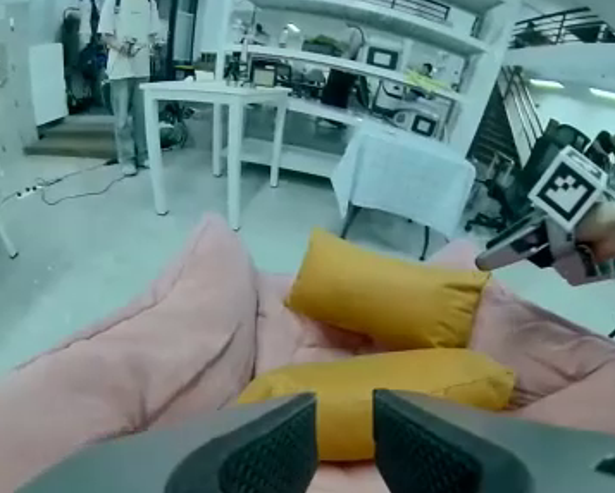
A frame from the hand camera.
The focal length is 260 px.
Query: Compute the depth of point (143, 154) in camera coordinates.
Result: approximately 2.12 metres
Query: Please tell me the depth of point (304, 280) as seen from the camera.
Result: approximately 0.50 metres
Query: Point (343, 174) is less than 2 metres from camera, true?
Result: yep
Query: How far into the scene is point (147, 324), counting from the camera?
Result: approximately 0.24 metres
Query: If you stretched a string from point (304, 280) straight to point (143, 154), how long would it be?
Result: approximately 2.35 metres
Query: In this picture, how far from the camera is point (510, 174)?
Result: approximately 1.79 metres
